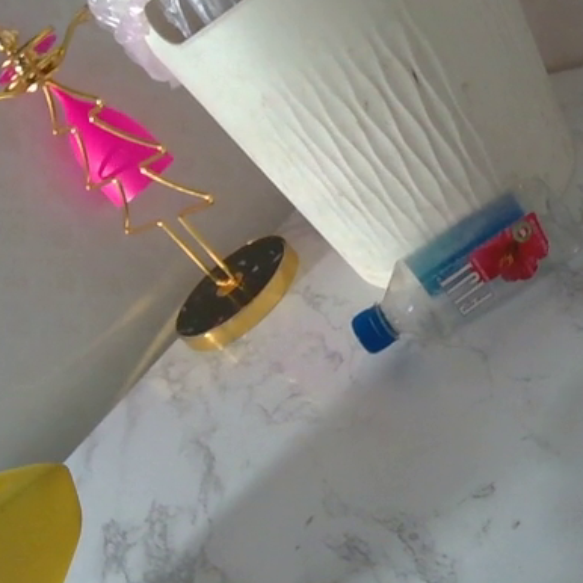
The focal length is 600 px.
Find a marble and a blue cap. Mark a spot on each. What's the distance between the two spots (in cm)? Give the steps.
Marble: at (292, 479), depth ≈ 39.6 cm
Blue cap: at (375, 331), depth ≈ 41.0 cm
Gap across the image ≈ 11.2 cm
Depth gap = 41.0 - 39.6 = 1.4 cm
Total distance = √(gap across the image² + depth gap²) = √(11.2² + 1.4²) = 11.3 cm
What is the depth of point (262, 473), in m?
0.419
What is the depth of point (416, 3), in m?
0.344
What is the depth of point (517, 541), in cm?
27.8
